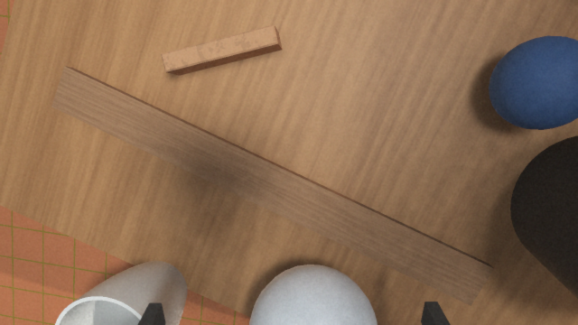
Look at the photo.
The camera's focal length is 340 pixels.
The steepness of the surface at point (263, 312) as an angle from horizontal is 64°.
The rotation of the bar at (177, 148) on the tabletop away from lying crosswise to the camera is 25°.
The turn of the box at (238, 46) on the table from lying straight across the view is 13°.
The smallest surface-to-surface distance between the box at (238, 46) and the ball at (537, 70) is 11 cm.
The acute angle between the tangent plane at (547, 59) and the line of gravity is 54°.
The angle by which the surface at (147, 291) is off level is 86°.
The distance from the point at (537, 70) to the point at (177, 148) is 18 cm.
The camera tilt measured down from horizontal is 79°.
